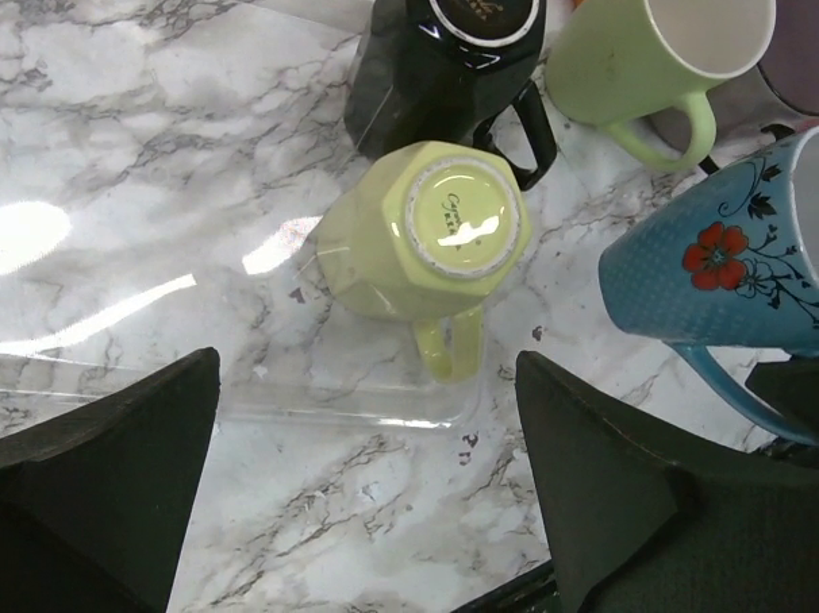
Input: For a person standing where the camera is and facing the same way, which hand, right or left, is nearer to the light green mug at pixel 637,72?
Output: right
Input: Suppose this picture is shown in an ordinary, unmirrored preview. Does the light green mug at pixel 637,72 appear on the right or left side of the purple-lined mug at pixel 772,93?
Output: left
